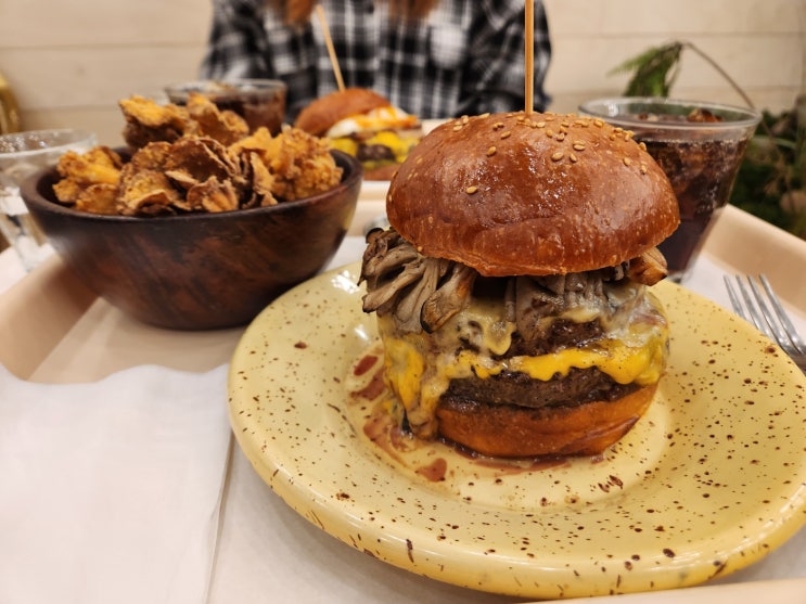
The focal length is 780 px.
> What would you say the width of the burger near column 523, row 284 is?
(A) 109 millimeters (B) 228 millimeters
A
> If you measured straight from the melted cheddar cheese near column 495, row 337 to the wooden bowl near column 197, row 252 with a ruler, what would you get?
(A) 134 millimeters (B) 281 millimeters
A
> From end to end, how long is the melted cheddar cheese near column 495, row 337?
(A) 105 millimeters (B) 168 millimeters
A
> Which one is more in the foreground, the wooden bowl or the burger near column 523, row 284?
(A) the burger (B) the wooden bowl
A
